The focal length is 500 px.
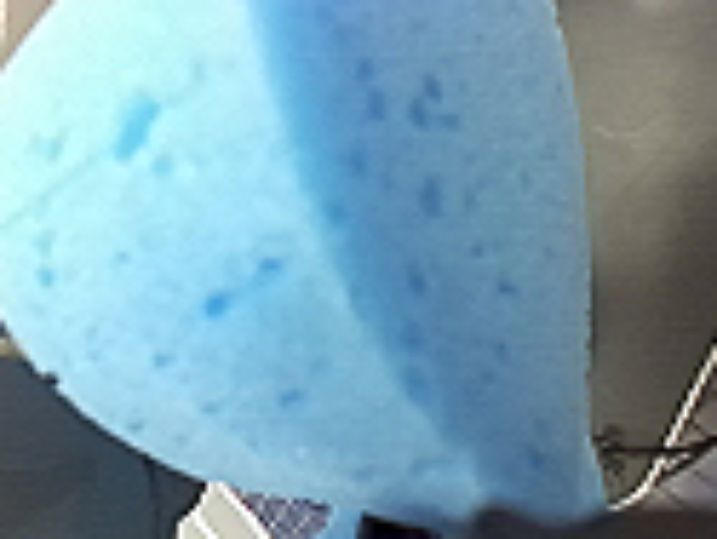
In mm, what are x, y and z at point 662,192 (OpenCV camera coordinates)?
(222, -57, 375)

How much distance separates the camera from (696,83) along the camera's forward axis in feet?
1.169

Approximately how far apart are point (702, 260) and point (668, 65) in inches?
5.55

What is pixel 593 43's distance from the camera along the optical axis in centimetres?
38.7

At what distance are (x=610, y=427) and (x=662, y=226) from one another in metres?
0.166

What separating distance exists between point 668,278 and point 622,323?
0.047 m

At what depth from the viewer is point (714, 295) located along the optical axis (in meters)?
0.372

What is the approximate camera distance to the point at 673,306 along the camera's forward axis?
1.260 ft

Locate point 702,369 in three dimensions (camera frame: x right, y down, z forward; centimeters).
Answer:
(25.6, 7.5, 38.3)

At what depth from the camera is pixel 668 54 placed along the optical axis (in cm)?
36.3

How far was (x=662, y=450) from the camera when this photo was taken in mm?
408

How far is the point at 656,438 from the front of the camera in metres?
0.410

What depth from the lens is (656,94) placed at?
369 millimetres

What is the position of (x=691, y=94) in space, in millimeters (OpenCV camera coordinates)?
(231, -122, 359)

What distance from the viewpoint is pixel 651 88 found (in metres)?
0.370

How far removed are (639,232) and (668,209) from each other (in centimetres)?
2.4
